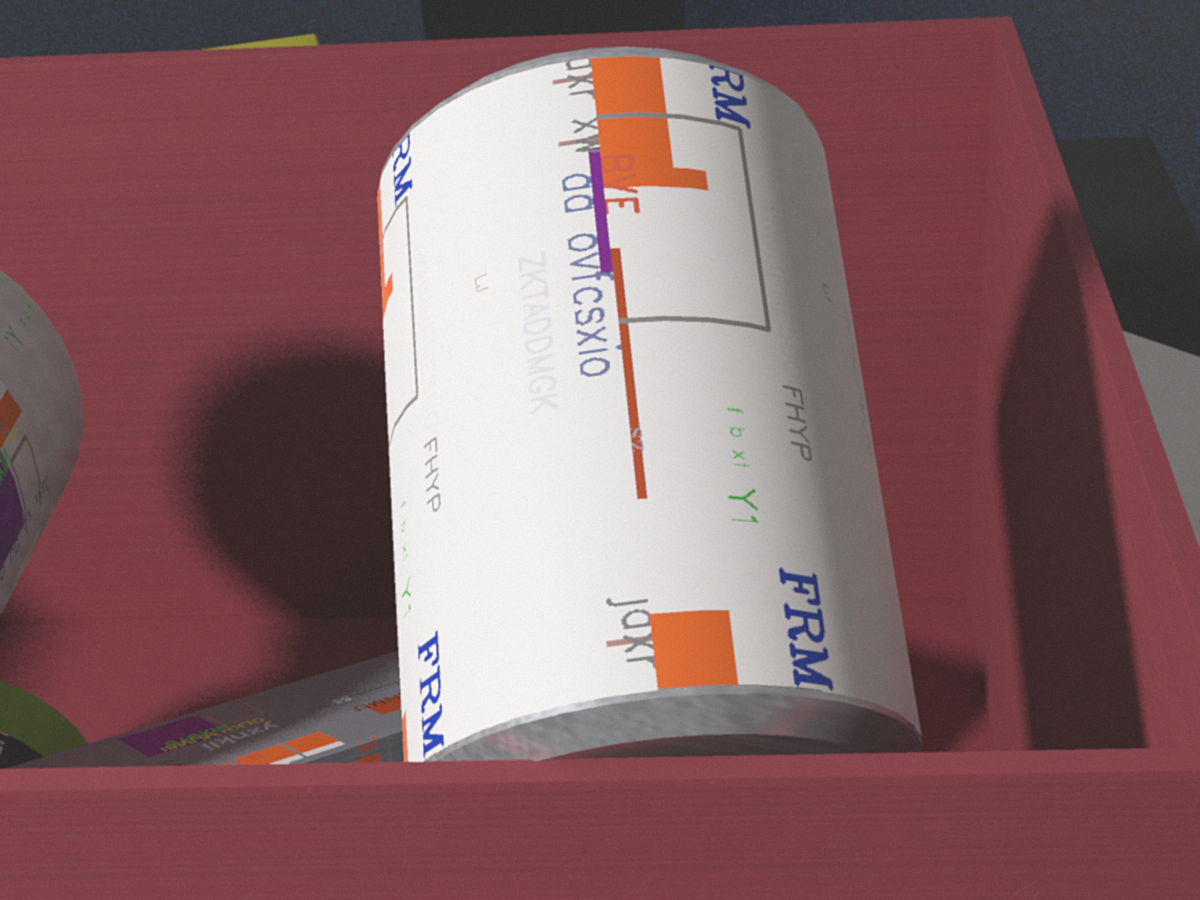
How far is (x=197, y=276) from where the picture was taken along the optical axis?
0.52 m

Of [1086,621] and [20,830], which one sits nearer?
[20,830]

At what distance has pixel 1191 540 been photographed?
0.980 feet

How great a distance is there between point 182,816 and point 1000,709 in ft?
0.90

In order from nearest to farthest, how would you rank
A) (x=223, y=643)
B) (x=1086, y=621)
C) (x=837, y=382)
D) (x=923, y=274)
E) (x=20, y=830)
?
(x=20, y=830) → (x=837, y=382) → (x=1086, y=621) → (x=923, y=274) → (x=223, y=643)

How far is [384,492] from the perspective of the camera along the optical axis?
55.0 centimetres

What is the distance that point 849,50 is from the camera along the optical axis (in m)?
0.48

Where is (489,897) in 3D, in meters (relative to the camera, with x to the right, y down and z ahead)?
(-0.015, 0.060, 0.275)

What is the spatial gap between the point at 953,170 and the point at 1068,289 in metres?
0.12

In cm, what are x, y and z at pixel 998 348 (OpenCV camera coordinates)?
(9.4, -2.4, 48.1)

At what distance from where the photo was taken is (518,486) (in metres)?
0.28

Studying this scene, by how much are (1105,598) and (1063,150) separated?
1.612 ft

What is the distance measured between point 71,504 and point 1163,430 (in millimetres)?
329

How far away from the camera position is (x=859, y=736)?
27.3cm

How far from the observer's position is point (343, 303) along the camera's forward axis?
519mm

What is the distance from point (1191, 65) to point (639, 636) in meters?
2.39

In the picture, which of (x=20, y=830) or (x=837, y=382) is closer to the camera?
(x=20, y=830)

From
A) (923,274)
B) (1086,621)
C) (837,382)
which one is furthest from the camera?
(923,274)

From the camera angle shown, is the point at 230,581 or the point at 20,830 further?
the point at 230,581

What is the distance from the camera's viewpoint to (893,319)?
0.52m

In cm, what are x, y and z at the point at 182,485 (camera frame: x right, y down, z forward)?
(-11.2, 1.0, 55.1)

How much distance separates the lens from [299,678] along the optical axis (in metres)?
0.55

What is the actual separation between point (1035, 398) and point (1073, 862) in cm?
17.3
